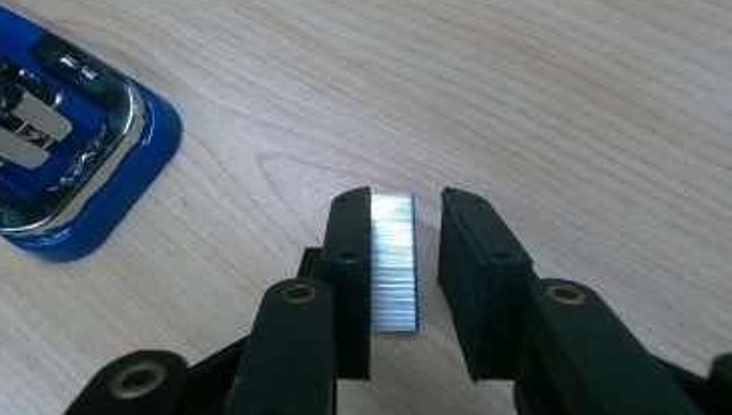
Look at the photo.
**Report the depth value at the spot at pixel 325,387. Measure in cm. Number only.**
5

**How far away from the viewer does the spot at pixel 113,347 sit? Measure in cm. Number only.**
12

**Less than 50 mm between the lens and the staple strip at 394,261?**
no

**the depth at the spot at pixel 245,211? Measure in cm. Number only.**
13

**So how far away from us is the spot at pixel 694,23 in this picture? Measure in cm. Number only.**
14

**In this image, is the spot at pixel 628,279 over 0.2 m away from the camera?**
no

